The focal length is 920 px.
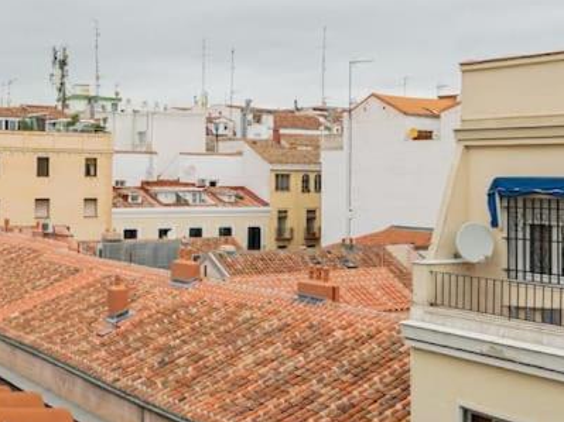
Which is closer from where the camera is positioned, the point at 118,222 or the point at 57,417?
the point at 57,417

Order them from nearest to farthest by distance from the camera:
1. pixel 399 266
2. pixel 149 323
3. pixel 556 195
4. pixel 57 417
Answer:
1. pixel 57 417
2. pixel 556 195
3. pixel 149 323
4. pixel 399 266

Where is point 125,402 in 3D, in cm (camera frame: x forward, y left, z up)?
(1583, 273, -332)

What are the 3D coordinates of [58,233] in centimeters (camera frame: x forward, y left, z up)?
(4215, 1044, -107)

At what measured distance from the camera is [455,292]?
12.0 metres

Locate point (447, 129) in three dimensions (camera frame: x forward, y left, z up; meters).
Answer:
(41.27, -7.11, 3.61)

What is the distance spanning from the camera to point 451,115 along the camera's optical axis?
40.6 m

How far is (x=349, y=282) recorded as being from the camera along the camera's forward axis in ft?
83.5

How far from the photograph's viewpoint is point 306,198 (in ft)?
190

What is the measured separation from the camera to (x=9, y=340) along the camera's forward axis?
1960cm

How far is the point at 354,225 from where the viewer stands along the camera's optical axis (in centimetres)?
4579

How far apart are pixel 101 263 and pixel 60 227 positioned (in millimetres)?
23079

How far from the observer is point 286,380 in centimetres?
1468

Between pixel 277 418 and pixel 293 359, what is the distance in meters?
1.96

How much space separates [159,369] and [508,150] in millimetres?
7406

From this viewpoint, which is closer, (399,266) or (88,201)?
(399,266)

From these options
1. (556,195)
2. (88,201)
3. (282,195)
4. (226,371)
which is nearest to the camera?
(556,195)

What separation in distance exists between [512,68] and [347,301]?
11.3 meters

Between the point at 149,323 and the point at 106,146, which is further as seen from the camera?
the point at 106,146

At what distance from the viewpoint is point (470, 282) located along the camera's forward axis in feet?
39.7

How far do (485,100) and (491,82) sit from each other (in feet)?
0.84

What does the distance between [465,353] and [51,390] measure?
9855 millimetres

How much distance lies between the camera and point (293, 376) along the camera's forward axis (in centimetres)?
1478
